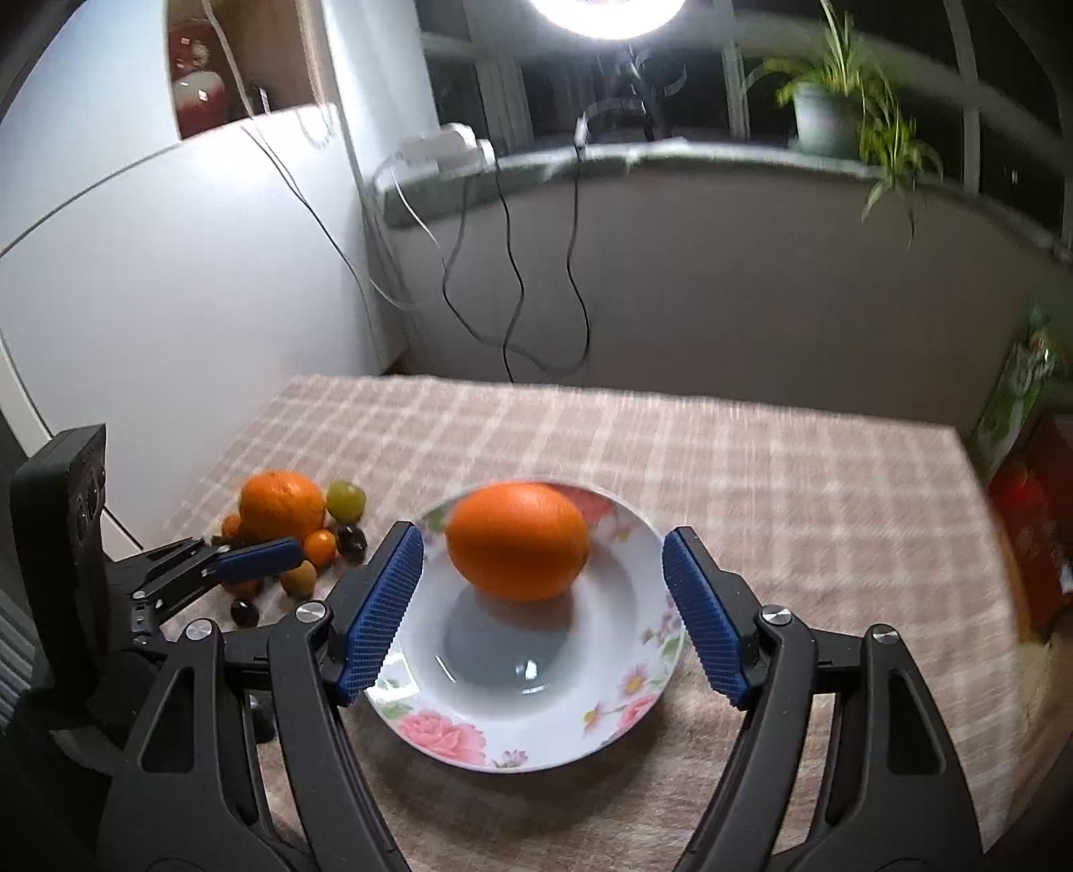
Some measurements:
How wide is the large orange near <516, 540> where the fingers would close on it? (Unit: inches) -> 2.9 in
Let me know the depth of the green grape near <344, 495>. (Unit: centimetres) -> 29.0 cm
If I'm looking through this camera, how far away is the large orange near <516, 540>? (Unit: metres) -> 0.193 m
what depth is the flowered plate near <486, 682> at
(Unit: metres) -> 0.188 m
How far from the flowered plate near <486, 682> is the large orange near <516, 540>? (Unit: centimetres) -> 8.4 cm
